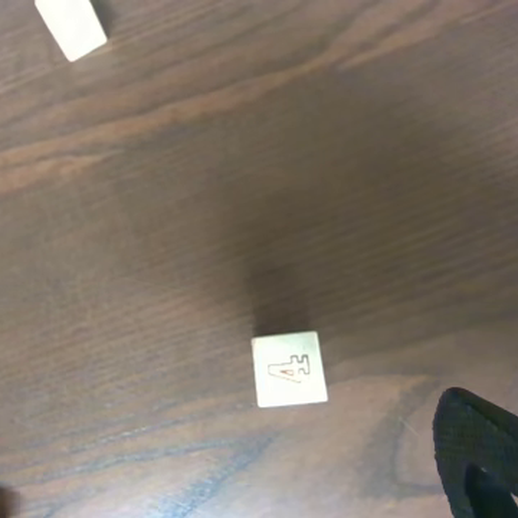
[INFO] gripper lateral delta to the pale block located at (289, 369): 0.039 metres right
[INFO] tool tip to the pale block located at (289, 369) along axis: 0.094 metres
